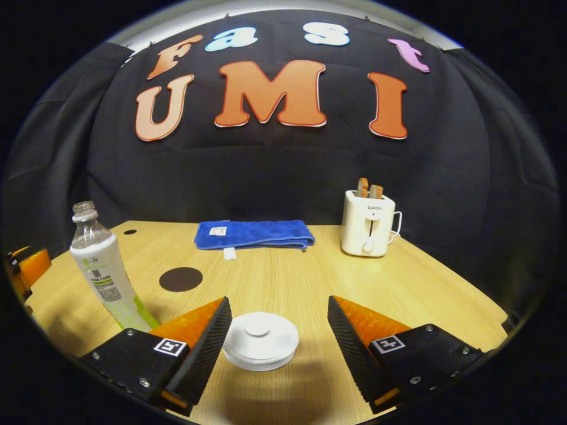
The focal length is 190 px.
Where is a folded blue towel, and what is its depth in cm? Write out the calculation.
Position in the image: (251, 235)
Edge pixels: (195, 236), (312, 235)
Apparent span = √((312 - 195)² + (236 - 235)²) = 117 px
Real span ≈ 34.3 cm
Depth = focal length × real span / apparent span = 190 × 34.3 / 117 = 55.7 cm
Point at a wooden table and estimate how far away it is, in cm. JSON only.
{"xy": [280, 283], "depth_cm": 34.3}
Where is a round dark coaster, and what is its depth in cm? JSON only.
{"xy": [181, 278], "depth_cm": 32.8}
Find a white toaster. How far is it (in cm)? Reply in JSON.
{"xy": [368, 223], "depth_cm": 42.0}
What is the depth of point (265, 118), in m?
0.537
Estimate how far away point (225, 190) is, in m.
0.636
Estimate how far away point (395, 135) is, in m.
0.546
